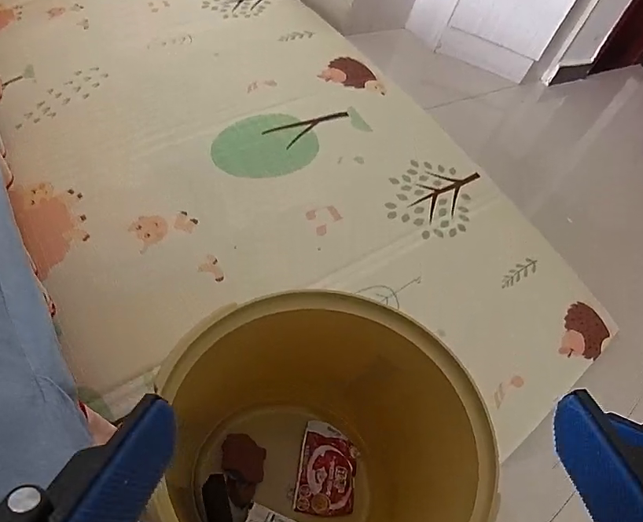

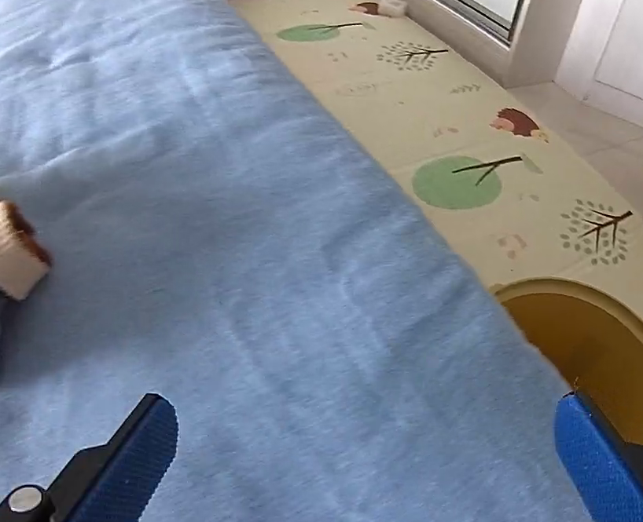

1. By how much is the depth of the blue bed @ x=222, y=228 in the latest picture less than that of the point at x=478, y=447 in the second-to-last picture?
17.5 centimeters
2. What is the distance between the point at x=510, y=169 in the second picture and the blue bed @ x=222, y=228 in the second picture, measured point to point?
98.1 centimeters
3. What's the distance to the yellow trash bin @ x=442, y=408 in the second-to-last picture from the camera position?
43.3 centimeters
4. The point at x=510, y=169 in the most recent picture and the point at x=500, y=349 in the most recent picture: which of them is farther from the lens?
the point at x=510, y=169 in the most recent picture
